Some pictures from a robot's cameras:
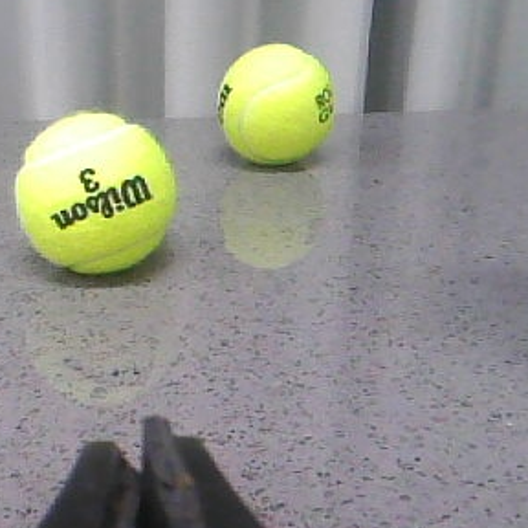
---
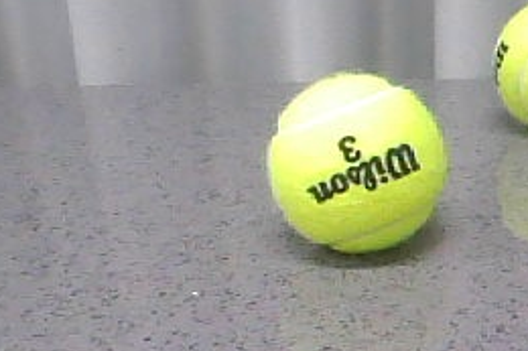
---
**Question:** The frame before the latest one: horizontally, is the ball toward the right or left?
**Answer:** left

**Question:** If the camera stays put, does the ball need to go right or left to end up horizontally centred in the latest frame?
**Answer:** left

